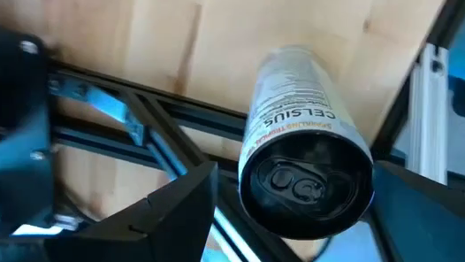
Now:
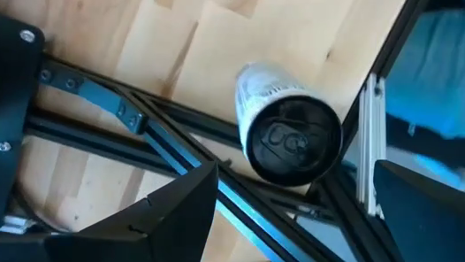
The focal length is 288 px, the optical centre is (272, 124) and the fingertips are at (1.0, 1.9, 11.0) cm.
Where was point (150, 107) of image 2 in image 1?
[156, 113]
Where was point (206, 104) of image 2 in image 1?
[225, 98]
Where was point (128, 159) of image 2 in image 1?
[151, 163]
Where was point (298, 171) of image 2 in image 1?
[313, 220]
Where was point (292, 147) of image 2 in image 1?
[303, 194]
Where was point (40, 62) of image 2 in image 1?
[47, 73]
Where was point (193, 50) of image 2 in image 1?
[201, 38]
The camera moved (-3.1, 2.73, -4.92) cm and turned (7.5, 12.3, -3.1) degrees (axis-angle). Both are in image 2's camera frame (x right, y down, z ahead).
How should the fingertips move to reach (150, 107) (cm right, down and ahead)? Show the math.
Match in image 1: (156, 113)
Lens distortion: small
Corrected for the turn = (156, 113) rotated by (-7.5, -12.3, 3.1) degrees = (75, 143)
Parallax in x = 75 - 150 = -75 px
Pixels from centre = 75 - 272 = -197 px
Depth = (focal length × move right - pixels from centre × move ahead) / parallax = (288 × (-3.1) - (-197) × (-4.92)) / (-75) = (-892.8 - 969.24) / (-75) = -1862.04 / (-75) = 24.8 cm
Right of the camera = (x - centre x) × depth / focal length = (150 - 272) × 24.8 / 288 = -10.5 cm
Down from the camera = (y - centre y) × depth / focal length = (107 - 124) × 24.8 / 288 = -1.5 cm
From the fingertips = (right, down, depth) - fingertips = (-10.5, -1.5, 24.8) - (1.0, 1.9, 11.0) = (-11.5, -3.4, 13.8) cm
Between the fingers? no
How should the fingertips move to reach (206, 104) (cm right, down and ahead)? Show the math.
Match in image 1: (225, 98)
Lens distortion: small
Corrected for the turn = (225, 98) rotated by (-7.5, -12.3, 3.1) degrees = (159, 131)
Parallax in x = 159 - 206 = -47 px
Pixels from centre = 159 - 272 = -113 px
Depth = (focal length × move right - pixels from centre × move ahead) / parallax = (288 × (-3.1) - (-113) × (-4.92)) / (-47) = (-892.8 - 555.96) / (-47) = -1448.76 / (-47) = 30.8 cm
Right of the camera = (x - centre x) × depth / focal length = (206 - 272) × 30.8 / 288 = -7.1 cm
Down from the camera = (y - centre y) × depth / focal length = (104 - 124) × 30.8 / 288 = -2.1 cm
From the fingertips = (right, down, depth) - fingertips = (-7.1, -2.1, 30.8) - (1.0, 1.9, 11.0) = (-8.1, -4.0, 19.8) cm
Between the fingers? no
